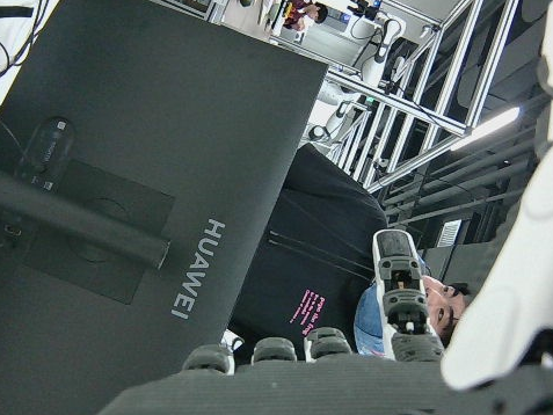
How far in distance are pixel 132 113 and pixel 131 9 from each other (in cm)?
12.6

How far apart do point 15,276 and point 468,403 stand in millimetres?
577

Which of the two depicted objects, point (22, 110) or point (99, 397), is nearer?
point (99, 397)

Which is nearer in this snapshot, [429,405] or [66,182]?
[429,405]

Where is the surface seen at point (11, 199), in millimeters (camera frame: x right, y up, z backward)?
(-236, 7, -486)

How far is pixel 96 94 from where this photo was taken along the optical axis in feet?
1.973

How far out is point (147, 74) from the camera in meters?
0.605

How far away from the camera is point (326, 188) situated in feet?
4.468

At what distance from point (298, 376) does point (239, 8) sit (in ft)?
8.561

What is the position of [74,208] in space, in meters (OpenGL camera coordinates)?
(-0.184, -0.001, -0.496)

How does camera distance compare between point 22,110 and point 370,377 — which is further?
point 22,110

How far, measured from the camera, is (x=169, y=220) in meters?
0.571

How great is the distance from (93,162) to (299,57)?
10.04 inches

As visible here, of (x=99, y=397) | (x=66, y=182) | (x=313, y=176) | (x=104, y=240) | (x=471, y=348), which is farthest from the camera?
(x=313, y=176)

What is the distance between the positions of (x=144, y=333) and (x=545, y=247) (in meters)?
0.520

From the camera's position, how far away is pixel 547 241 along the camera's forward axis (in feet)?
0.248

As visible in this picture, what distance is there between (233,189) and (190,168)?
0.168 feet

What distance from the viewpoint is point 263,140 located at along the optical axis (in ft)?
1.941

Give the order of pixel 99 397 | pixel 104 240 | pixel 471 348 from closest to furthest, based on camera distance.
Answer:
pixel 471 348, pixel 104 240, pixel 99 397

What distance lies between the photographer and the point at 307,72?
2.001 feet

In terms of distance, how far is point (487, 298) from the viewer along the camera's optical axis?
8.0 cm

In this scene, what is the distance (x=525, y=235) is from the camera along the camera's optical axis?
79 mm

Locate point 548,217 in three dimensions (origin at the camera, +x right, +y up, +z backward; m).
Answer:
(0.040, -0.001, -0.077)
